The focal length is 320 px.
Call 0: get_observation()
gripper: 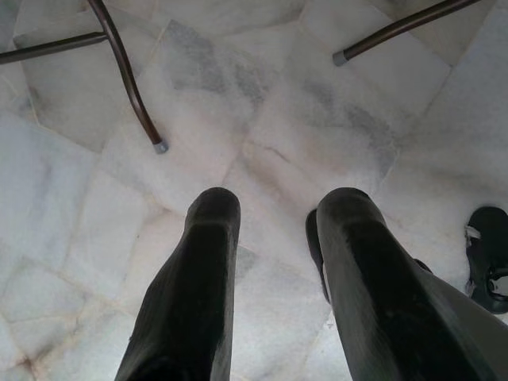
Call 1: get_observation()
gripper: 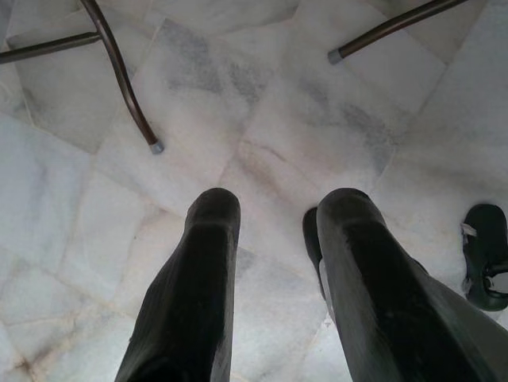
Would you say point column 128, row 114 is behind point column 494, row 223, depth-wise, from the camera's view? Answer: yes
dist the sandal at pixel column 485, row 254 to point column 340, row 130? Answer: about 0.340 m
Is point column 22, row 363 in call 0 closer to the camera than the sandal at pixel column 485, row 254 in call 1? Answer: no
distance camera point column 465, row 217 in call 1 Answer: about 0.582 m
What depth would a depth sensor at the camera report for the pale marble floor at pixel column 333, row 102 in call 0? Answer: about 0.607 m
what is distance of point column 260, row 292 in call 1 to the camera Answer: about 0.629 m
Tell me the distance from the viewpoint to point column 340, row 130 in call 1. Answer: about 0.607 m
